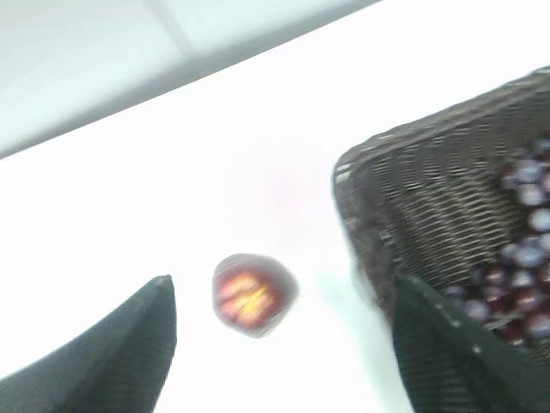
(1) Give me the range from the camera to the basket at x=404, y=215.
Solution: 14.0in
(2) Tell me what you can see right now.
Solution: I see a glossy reddish object on a bright white surface between my two dark gripper fingers, with a dark woven basket holding dark grapes on the right.
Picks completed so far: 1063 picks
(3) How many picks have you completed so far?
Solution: I've completed 1063 picks so far.
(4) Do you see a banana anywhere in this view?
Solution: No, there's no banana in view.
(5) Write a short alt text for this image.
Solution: A shiny dark red, rounded object sits on a white surface beside a dark woven basket of grapes, with two black gripper fingers at the bottom edge.
